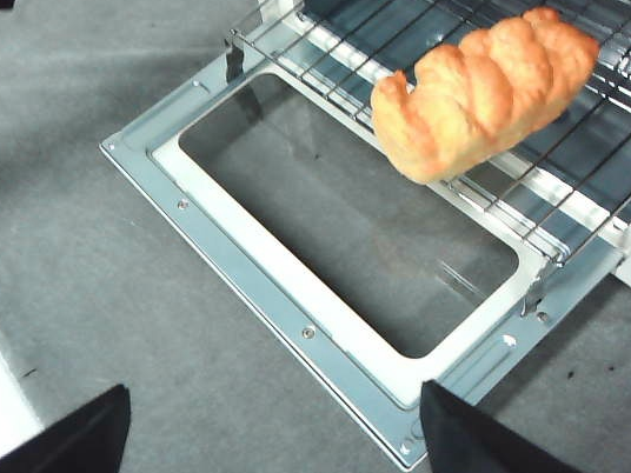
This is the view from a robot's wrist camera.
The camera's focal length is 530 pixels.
Distance from the claw tips to the bread at column 489, row 91 is estimated at 19.1 cm.
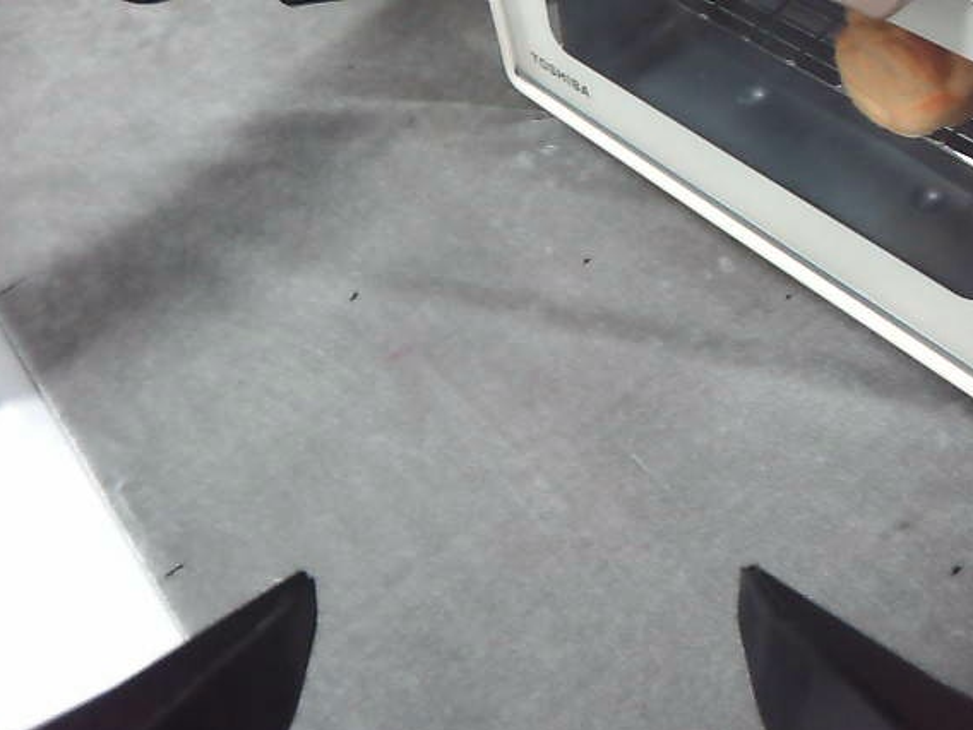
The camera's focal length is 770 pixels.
Distance from the claw tips to the oven at column 787, row 225 is estimated at 26.1 cm.
